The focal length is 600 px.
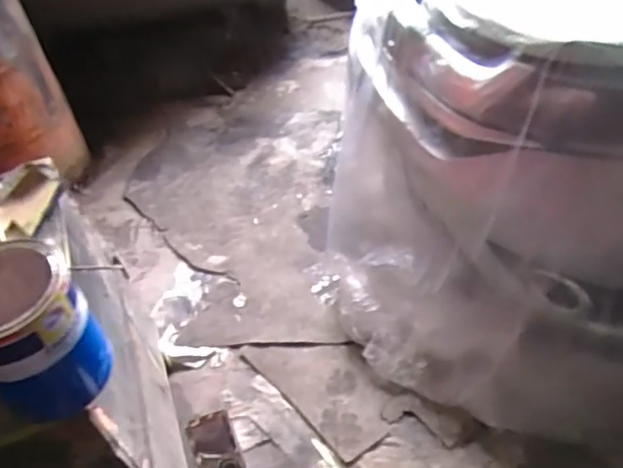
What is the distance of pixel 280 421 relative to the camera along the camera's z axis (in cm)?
161.1

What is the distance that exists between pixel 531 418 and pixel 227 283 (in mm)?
1010

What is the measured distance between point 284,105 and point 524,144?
6.077ft

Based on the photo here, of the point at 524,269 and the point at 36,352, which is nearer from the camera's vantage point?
the point at 36,352

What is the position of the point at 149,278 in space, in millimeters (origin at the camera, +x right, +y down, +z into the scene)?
(-552, 150, 2026)

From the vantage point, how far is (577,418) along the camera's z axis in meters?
1.424

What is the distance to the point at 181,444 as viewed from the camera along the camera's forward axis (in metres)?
1.366

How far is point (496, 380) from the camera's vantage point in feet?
4.842

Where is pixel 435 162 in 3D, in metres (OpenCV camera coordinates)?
(0.309, -0.177, 1.508)

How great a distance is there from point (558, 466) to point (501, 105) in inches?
33.61

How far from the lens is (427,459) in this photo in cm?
150.4

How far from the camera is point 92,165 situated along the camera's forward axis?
2.436 meters

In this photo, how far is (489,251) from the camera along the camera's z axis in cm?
137.3

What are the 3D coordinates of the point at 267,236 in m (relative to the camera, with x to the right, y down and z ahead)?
(-0.152, 0.007, 2.085)

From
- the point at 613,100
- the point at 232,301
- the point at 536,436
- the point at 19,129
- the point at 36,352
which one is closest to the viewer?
the point at 36,352

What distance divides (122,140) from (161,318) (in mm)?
983

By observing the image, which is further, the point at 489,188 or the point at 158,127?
the point at 158,127

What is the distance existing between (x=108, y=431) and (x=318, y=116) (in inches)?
74.26

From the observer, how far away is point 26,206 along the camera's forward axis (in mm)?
1140

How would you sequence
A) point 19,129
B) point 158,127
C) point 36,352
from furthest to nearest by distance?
point 158,127
point 19,129
point 36,352

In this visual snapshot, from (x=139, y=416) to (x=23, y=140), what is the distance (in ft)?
5.235

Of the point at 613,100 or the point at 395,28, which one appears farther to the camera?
the point at 395,28

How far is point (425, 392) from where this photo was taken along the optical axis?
1594 mm
